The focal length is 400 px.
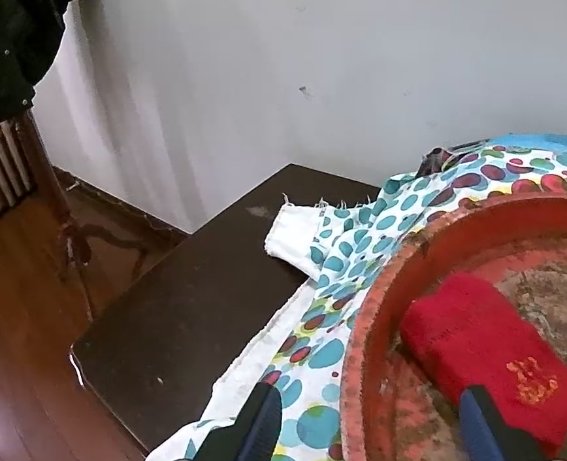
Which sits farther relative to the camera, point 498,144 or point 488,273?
point 498,144

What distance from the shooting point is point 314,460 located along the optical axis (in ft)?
0.563

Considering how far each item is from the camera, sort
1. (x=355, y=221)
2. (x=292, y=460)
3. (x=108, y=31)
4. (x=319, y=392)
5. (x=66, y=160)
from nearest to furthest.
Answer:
(x=292, y=460) → (x=319, y=392) → (x=355, y=221) → (x=108, y=31) → (x=66, y=160)

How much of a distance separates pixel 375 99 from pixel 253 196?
9.69 inches

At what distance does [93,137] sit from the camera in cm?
140.4

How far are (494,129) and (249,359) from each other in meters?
0.402

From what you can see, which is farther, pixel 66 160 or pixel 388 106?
pixel 66 160

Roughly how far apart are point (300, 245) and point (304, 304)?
9.2 centimetres

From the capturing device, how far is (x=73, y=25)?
1.082 m

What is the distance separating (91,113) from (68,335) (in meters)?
0.758

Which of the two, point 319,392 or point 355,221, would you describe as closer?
point 319,392

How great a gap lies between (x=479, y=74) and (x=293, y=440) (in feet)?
1.469

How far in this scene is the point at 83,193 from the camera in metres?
1.775

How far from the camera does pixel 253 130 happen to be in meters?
0.767

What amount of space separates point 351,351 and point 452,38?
1.375 feet

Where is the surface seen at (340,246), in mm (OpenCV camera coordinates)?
(68, 19, 473)

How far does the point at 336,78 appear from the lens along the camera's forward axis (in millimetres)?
577

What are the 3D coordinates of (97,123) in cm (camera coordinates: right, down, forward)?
(-68.7, -39.7, 131.3)

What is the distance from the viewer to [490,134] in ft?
1.489

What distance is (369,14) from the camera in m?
0.479

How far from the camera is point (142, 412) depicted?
0.372 metres

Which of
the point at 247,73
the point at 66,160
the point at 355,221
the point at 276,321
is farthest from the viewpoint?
the point at 66,160

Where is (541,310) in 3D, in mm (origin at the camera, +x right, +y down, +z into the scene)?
(164, 49, 215)
